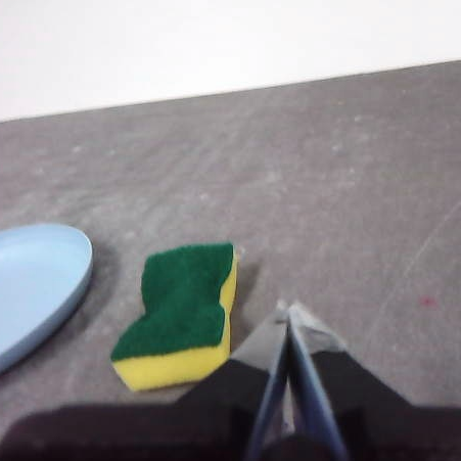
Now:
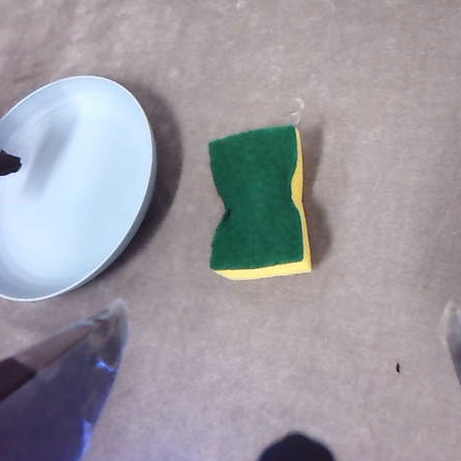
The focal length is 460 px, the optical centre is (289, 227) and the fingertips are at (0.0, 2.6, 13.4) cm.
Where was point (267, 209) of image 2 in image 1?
[191, 300]
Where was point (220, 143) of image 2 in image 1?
[157, 256]
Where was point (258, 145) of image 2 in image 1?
[194, 254]
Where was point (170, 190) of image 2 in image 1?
[90, 316]
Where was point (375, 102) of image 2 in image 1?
[309, 248]
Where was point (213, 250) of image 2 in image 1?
[119, 342]
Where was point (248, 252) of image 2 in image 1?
[160, 335]
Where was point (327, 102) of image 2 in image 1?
[266, 249]
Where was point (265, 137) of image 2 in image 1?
[203, 250]
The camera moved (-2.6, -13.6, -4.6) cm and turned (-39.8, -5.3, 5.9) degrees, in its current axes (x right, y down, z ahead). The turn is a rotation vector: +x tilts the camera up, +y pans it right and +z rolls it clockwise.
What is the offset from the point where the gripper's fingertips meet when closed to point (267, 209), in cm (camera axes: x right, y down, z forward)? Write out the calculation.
Same point in image 1: (191, 300)
Lens distortion: small
Without the rotation = (191, 300) rotated by (39.8, 5.3, -5.9) degrees = (216, -35)
Parallax in y = -35 - 209 = -244 px
Pixels from centre = -35 - 227 = -262 px
Depth = (focal length × move down - pixels from centre × move ahead) / parallax = (460 × (-13.6) - (-262) × (-4.6)) / (-244) = (-6256 - 1205.2) / (-244) = -7461.2 / (-244) = 30.6 cm
Right of the camera = (x - centre x) × depth / focal length = (267 - 289) × 30.6 / 460 = -1.5 cm
Down from the camera = (y - centre y) × depth / focal length = (209 - 227) × 30.6 / 460 = -1.2 cm
From the fingertips = (right, down, depth) - fingertips = (-1.5, -1.2, 30.6) - (0.0, 2.6, 13.4) = (-1.5, -3.8, 17.2) cm
Would the fingertips close on that exact spot? no
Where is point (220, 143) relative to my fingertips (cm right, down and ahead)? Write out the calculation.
Same point in image 1: (157, 256)
Lens distortion: small
Without the rotation = (157, 256) rotated by (39.8, 5.3, -5.9) degrees = (165, -89)
Parallax in y = -89 - 143 = -232 px
Pixels from centre = -89 - 227 = -316 px
Depth = (focal length × move down - pixels from centre × move ahead) / parallax = (460 × (-13.6) - (-316) × (-4.6)) / (-232) = (-6256 - 1453.6) / (-232) = -7709.6 / (-232) = 33.2 cm
Right of the camera = (x - centre x) × depth / focal length = (220 - 289) × 33.2 / 460 = -5.0 cm
Down from the camera = (y - centre y) × depth / focal length = (143 - 227) × 33.2 / 460 = -6.1 cm
From the fingertips = (right, down, depth) - fingertips = (-5.0, -6.1, 33.2) - (0.0, 2.6, 13.4) = (-5.0, -8.7, 19.8) cm
Would the fingertips close on that exact spot? no
